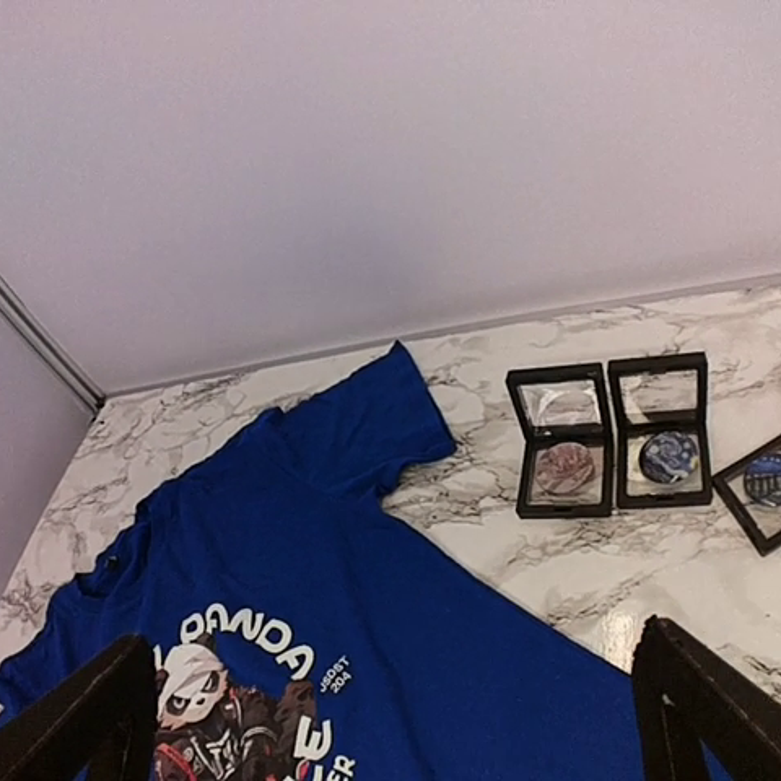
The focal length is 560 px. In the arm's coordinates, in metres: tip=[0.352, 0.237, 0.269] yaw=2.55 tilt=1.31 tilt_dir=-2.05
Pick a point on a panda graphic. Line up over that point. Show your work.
Panda graphic: at (223, 731)
Going straight down, the gripper lands: below the image
Gap right in the image: about -0.246 m
Gap up in the image: about 0.055 m
Image right, in the arm's axes = (cos(yaw), sin(yaw)) = (cos(2.55), sin(2.55)) = (-0.830, 0.558)
Image up, in the arm's axes = (-sin(yaw), cos(yaw)) = (-0.558, -0.830)
Move = gap right * image right + gap up * image up = -0.246 * (-0.830, 0.558) + 0.055 * (-0.558, -0.830) = (0.173, -0.183) m
New position = tip + move = (0.352, 0.237) + (0.173, -0.183) = (0.525, 0.054) m
Distance to move = sqrt(0.173^2 + (-0.183)^2) = 0.252 m
Lined up to begin with (within 0.02 m)? 0.252 >= 0.02, so no
